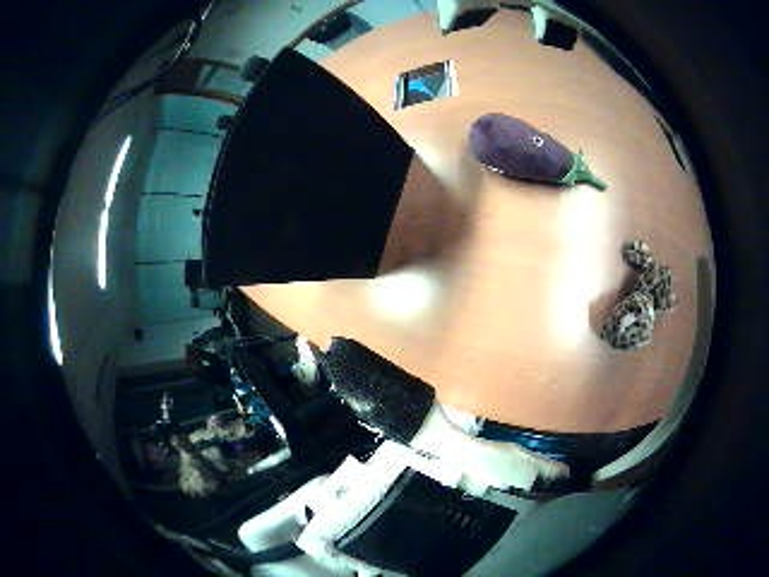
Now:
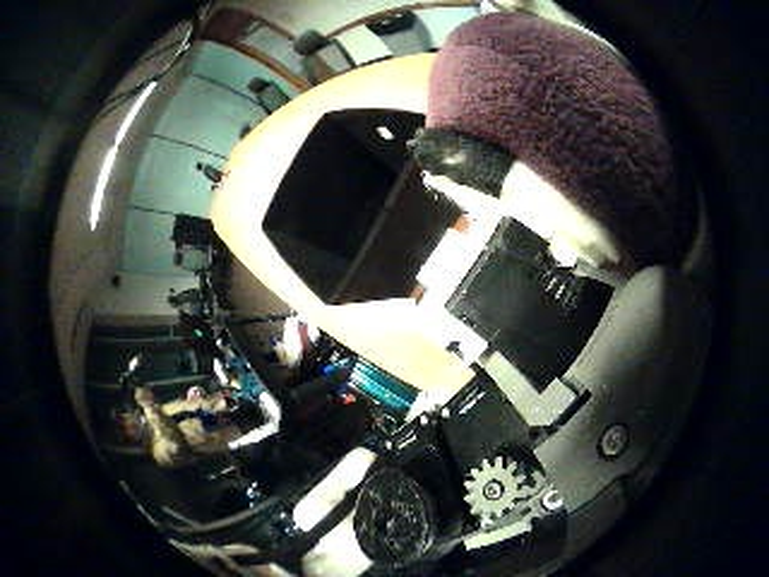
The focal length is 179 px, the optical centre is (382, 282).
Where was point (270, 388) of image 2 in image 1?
[274, 410]
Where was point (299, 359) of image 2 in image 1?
[316, 376]
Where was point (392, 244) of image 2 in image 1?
[267, 185]
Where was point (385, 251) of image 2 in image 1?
[257, 195]
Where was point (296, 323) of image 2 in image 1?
[306, 341]
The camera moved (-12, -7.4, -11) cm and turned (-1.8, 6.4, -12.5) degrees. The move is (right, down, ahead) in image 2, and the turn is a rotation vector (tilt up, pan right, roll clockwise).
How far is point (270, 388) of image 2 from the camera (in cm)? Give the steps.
Same point in image 1: (274, 410)
Lens distortion: too large to triangulate
Depth ~ 64.5 cm
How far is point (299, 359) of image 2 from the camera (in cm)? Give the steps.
Same point in image 1: (316, 376)
Lens distortion: too large to triangulate
Depth ~ 127.9 cm
